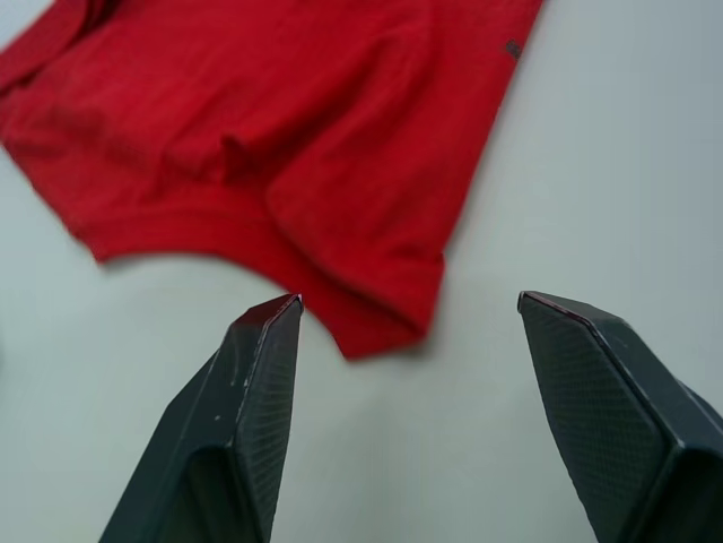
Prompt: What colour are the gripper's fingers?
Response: The gripper's fingers are black.

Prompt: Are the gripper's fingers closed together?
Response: No, they are apart.

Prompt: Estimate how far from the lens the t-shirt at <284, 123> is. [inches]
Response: ~6.1in

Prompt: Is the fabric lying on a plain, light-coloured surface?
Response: Yes, it is lying on a plain, light-coloured surface.

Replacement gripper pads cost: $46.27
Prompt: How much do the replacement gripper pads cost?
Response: The replacement gripper pads cost $46.27.

